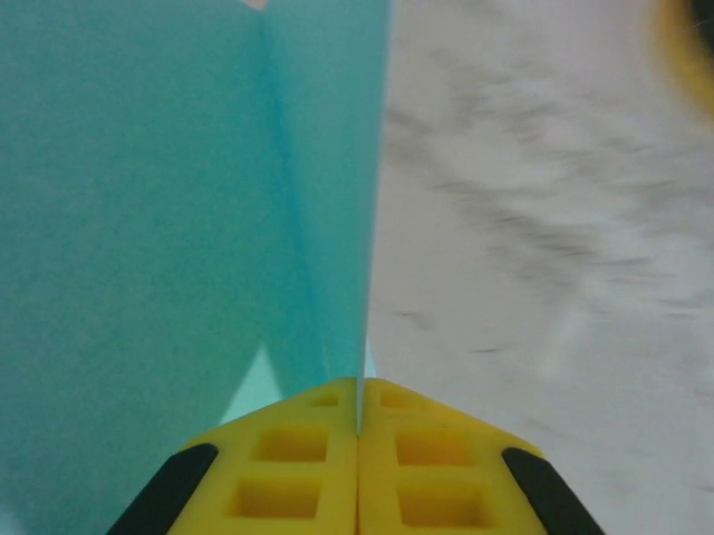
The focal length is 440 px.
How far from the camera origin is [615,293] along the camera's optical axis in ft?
0.767

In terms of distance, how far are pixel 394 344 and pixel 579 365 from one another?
97 millimetres

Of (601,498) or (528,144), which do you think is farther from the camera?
(528,144)

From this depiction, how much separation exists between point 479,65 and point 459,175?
74mm

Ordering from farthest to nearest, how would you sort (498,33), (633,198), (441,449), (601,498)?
(498,33)
(633,198)
(601,498)
(441,449)

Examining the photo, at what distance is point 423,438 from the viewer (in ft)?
0.230

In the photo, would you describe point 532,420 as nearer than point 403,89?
Yes

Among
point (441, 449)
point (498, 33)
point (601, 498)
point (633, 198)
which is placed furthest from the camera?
point (498, 33)

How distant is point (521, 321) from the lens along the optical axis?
0.231 metres

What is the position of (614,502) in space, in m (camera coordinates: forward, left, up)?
(0.212, -0.127, -0.116)

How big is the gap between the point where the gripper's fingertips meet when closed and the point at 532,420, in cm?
16.1

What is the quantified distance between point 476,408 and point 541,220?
10.9 cm

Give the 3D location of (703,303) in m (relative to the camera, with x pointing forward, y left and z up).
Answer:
(0.232, -0.187, -0.020)

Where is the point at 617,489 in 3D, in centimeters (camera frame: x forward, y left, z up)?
(21.3, -12.9, -11.1)

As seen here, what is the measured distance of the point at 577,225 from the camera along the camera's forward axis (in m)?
0.242

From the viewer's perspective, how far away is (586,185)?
0.809 ft

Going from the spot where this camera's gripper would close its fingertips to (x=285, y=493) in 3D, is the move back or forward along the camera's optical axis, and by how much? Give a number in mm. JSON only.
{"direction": "back", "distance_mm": 37}

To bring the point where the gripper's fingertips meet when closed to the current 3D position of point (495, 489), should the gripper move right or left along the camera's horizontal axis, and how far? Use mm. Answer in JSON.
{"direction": "right", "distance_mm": 17}

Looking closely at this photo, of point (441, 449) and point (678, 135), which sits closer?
point (441, 449)

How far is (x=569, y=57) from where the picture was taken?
264 millimetres

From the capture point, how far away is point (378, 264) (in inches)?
9.37

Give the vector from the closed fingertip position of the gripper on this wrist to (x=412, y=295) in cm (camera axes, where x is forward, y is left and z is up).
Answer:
(13.9, -2.9, 1.3)

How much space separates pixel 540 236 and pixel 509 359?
70 mm

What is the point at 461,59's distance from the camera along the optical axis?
0.264m

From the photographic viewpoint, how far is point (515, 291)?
234 mm

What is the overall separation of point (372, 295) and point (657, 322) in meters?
0.153

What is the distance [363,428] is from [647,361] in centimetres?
21.9
